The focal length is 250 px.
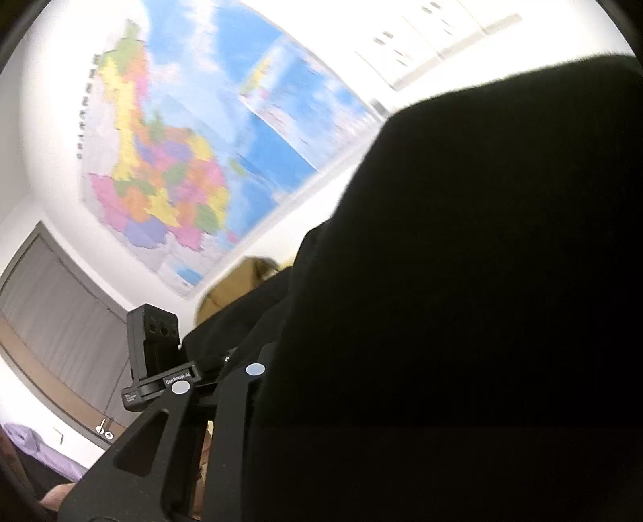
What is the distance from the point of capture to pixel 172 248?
0.700 metres

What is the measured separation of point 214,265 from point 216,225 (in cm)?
16.4

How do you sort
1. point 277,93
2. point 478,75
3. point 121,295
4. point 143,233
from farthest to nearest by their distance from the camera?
point 121,295
point 143,233
point 277,93
point 478,75

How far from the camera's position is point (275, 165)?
44.7cm

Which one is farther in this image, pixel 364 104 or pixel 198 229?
pixel 198 229

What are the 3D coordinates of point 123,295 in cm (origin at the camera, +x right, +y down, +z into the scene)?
(-120.6, 20.6, 115.2)

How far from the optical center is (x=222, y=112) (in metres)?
0.376

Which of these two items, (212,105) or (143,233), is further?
(143,233)

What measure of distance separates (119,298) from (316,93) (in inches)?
63.38

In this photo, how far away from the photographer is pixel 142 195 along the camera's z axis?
0.568 meters

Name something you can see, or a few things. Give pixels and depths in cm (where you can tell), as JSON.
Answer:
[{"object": "wall map", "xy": [181, 160], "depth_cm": 46.9}, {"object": "garment", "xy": [461, 321]}]

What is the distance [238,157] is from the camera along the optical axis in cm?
44.7

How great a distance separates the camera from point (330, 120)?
1.194 feet

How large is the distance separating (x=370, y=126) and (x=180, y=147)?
1.317 feet

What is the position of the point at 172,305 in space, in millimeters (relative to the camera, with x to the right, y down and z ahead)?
(-672, 199, 961)

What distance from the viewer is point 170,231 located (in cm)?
64.8

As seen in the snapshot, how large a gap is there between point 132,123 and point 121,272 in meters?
0.852

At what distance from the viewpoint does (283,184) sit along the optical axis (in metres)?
0.475
